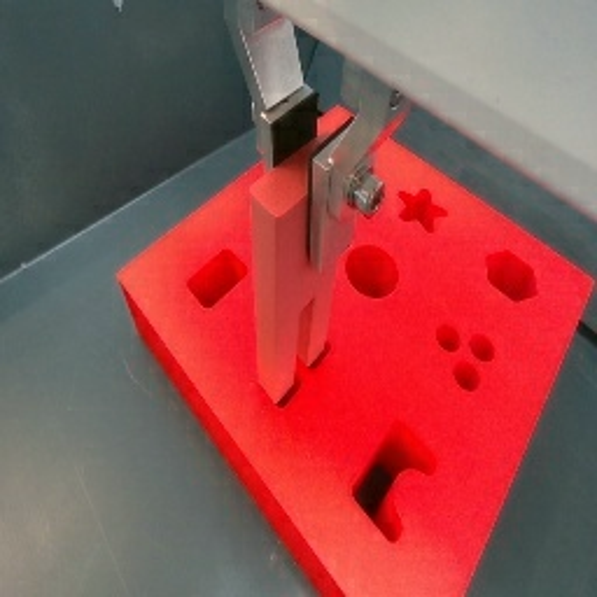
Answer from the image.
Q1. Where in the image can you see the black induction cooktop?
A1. This photo doesn't show any black induction cooktop.

Q2. Give the pixel coordinates of the board.
A2. (479, 455)

Q3. Give me the range from the camera to pixel (383, 40).
A3. 74 mm

